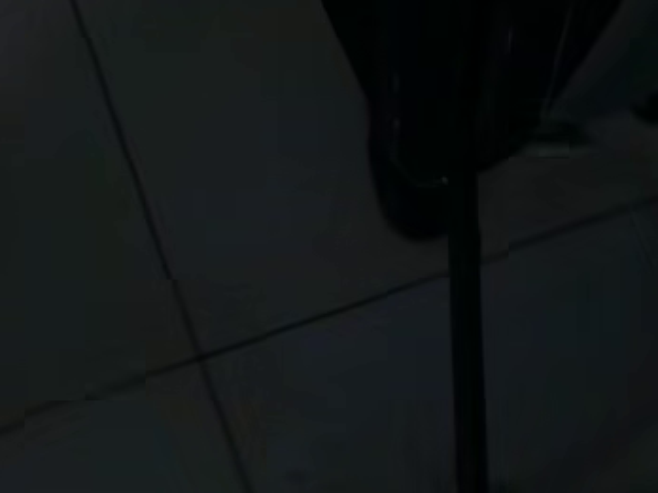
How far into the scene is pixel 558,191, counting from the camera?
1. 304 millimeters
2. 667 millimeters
2

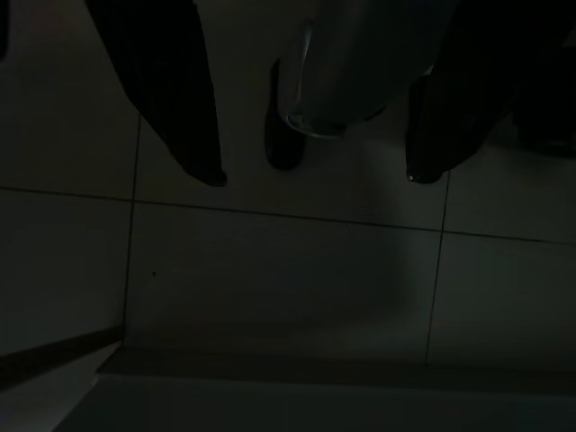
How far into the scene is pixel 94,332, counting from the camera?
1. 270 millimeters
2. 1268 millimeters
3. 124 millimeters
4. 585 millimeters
4

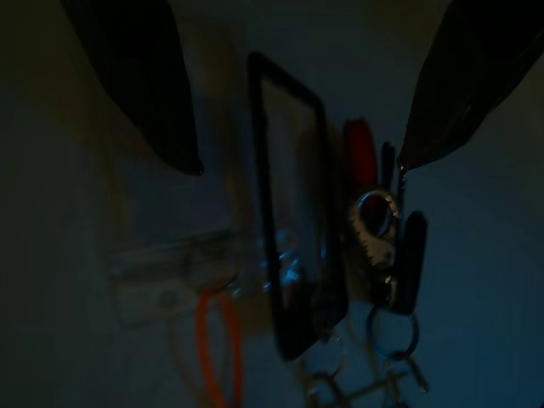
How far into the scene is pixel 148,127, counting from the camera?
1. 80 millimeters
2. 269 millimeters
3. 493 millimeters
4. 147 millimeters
1

